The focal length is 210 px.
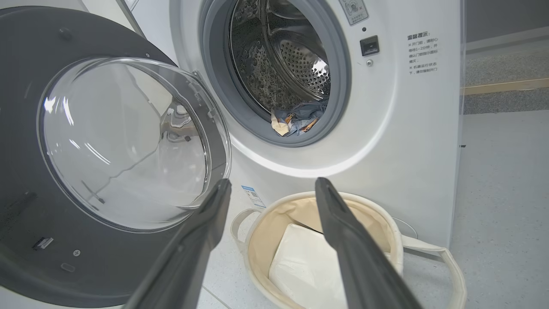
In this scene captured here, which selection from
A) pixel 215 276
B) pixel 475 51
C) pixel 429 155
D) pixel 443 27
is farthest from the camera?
pixel 475 51

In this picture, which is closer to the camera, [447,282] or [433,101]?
[433,101]

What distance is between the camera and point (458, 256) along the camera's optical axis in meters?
0.45

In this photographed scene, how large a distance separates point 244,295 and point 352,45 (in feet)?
2.13

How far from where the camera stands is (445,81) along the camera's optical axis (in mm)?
246

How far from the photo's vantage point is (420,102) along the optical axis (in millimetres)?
276

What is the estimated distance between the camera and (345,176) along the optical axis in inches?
17.35

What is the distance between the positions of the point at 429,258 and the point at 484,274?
3.88 inches

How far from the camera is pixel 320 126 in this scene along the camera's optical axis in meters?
0.42

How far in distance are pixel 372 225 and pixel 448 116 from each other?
0.26 meters

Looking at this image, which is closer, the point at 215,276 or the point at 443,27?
the point at 443,27

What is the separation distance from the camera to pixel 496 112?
0.74m

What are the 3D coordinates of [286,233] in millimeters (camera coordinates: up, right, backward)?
(-200, 36, -541)

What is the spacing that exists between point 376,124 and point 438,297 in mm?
384

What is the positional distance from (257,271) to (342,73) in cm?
40.0

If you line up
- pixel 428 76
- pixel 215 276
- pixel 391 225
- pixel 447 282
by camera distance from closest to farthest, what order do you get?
pixel 428 76
pixel 391 225
pixel 447 282
pixel 215 276

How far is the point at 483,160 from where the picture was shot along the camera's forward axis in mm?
616

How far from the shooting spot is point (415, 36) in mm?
236

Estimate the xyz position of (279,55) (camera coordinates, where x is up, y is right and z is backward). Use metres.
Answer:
(0.358, 0.025, -0.763)

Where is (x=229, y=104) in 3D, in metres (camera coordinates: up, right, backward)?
(0.126, -0.109, -0.540)

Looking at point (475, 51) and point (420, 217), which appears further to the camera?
point (475, 51)

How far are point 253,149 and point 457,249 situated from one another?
54.5 centimetres

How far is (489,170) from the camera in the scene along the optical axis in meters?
0.58
